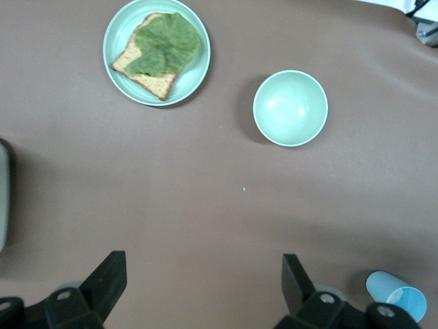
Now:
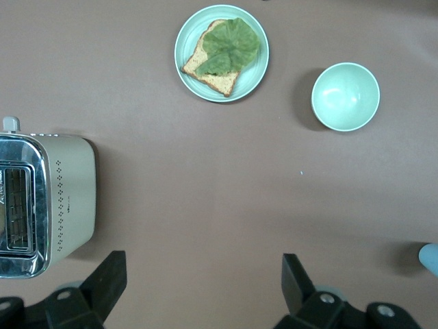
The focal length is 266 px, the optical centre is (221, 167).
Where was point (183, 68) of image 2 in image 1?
[113, 65]
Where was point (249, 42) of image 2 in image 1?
[188, 40]
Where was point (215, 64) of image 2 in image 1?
[148, 63]
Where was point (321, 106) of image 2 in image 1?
[265, 117]
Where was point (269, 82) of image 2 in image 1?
[212, 87]
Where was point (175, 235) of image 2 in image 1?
[101, 252]
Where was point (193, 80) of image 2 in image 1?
[125, 79]
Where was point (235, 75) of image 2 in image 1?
[172, 76]
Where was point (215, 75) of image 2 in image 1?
[148, 75]
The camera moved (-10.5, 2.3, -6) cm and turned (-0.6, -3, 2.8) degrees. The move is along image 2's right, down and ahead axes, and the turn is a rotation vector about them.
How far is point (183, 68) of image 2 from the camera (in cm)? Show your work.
In image 1: (113, 65)
Lens distortion: small
With the camera's turn undone = (113, 65) rotated by (0.6, 3, -2.8) degrees = (124, 69)
Disparity in x = 124 - 183 = -59 px
Pixels from centre = 124 - 221 = -97 px
Depth = (focal length * move right - pixels from centre * move ahead) / disparity = (266 * (-10.5) - (-97) * (-6)) / (-59) = (-2793 - 582) / (-59) = -3375 / (-59) = 57.2 cm
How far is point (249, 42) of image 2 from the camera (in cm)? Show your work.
In image 1: (188, 40)
Lens distortion: small
With the camera's turn undone = (188, 40) rotated by (0.6, 3, -2.8) degrees = (196, 39)
Disparity in x = 196 - 249 = -53 px
Pixels from centre = 196 - 221 = -25 px
Depth = (focal length * move right - pixels from centre * move ahead) / disparity = (266 * (-10.5) - (-25) * (-6)) / (-53) = (-2793 - 150) / (-53) = -2943 / (-53) = 55.5 cm
